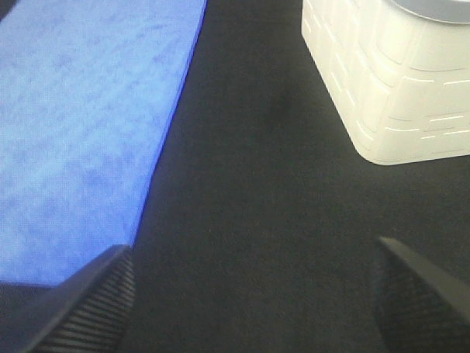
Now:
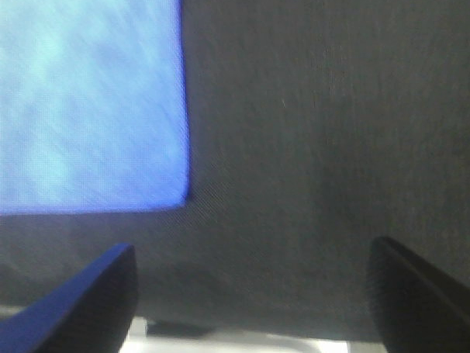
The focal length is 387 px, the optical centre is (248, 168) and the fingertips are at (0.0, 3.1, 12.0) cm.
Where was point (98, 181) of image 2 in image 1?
[47, 261]
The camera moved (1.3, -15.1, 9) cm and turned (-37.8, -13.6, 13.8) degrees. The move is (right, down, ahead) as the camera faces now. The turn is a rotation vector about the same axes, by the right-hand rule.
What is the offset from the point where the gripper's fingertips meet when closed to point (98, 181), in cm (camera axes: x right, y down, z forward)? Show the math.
In image 1: (47, 261)
Lens distortion: small
Corrected for the turn = (47, 261) rotated by (37.8, 13.6, -13.8) degrees = (145, 32)
Disparity in y = 32 - 181 = -149 px
Pixels from centre = 32 - 168 = -136 px
Depth = (focal length * move down - pixels from centre * move ahead) / disparity = (387 * (-15.1) - (-136) * 9) / (-149) = (-5843.7 - (-1224)) / (-149) = -4619.7 / (-149) = 31.0 cm
Right of the camera = (x - centre x) * depth / focal length = (98 - 248) * 31.0 / 387 = -12.0 cm
Down from the camera = (y - centre y) * depth / focal length = (181 - 168) * 31.0 / 387 = 1.0 cm
From the fingertips = (right, down, depth) - fingertips = (-12.0, 1.0, 31.0) - (0.0, 3.1, 12.0) = (-12.0, -2.1, 19.0) cm
Between the fingers? no
